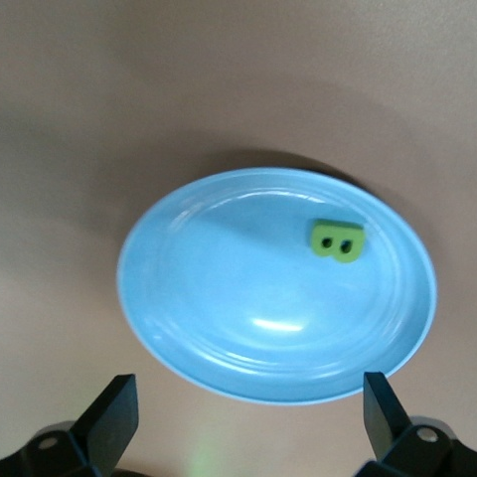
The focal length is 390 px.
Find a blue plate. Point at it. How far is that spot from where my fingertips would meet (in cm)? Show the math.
Where the fingertips would meet: pixel (250, 380), depth ≈ 16.4 cm
Blue plate: pixel (260, 320), depth ≈ 27.7 cm
Ahead = object depth - fingertip depth = 27.7 - 16.4 = 11.3 cm
Right of the fingertips ≈ 0.0 cm
Down from the fingertips ≈ -0.2 cm
Distance = √(ahead² + right² + down²) = √(11.3² + 0.0² + (-0.2)²) = 11.3 cm
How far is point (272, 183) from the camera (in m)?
0.206
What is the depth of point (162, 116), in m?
0.202
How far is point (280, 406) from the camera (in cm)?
34.5
